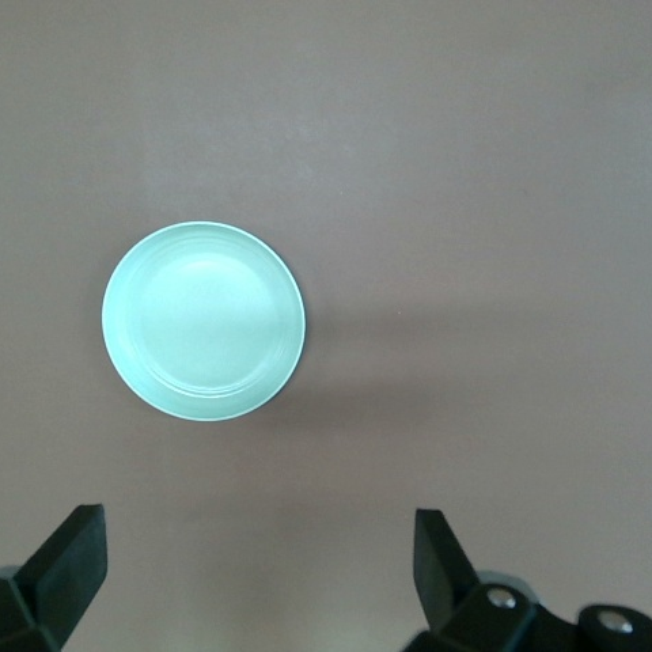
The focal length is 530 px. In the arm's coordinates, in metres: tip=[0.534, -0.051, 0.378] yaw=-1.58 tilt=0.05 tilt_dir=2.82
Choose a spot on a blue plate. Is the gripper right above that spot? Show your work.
Blue plate: at (204, 311)
Going straight down, the gripper lands at: (290, 328)
Gap right in the picture ~ -0.087 m
Gap up in the picture ~ 0.015 m
Picture right, in the arm's axes = (cos(yaw), sin(yaw)) = (cos(-1.58), sin(-1.58)) = (-0.009, -1.000)
Picture up, in the arm's axes = (-sin(yaw), cos(yaw)) = (1.000, -0.009)
Move = gap right * picture right + gap up * picture up = -0.087 * (-0.009, -1.000) + 0.015 * (1.000, -0.009) = (0.016, 0.087) m
Goal = tip + move = (0.534, -0.051) + (0.016, 0.087) = (0.550, 0.036) m
Length of the move = sqrt(0.016**2 + 0.087**2) = 0.088 m
Lined up (within 0.02 m)? 0.088 >= 0.02, so no
